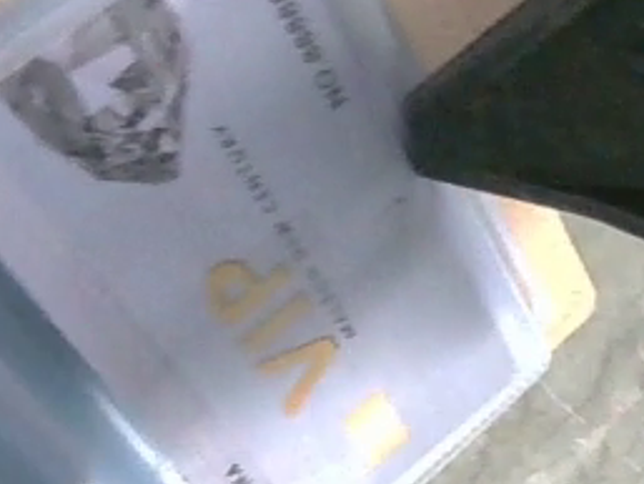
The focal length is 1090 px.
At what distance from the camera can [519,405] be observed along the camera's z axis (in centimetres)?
19.9

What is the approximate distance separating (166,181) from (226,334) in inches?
0.94

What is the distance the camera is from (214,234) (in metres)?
0.15

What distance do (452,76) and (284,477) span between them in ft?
0.21

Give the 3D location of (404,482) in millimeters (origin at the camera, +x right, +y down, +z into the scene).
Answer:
(14, 41, 179)

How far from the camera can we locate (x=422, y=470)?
0.18 meters

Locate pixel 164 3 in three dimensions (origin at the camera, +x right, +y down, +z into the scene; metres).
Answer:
(-0.019, -0.029, 0.141)

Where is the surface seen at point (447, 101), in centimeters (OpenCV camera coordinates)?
(1.7, -1.9, 14.9)

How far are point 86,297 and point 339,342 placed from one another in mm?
39

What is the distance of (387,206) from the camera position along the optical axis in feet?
0.53

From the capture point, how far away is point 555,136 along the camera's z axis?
0.14 meters

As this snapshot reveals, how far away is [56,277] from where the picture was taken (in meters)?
0.14

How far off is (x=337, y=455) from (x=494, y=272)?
40 mm

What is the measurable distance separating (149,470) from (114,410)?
0.01m

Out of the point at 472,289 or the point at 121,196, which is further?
the point at 472,289

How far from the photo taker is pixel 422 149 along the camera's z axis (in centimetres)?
15.7

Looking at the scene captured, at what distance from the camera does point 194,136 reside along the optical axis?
0.480ft

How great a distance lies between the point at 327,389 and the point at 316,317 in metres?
0.01

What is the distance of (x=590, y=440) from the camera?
0.21 metres
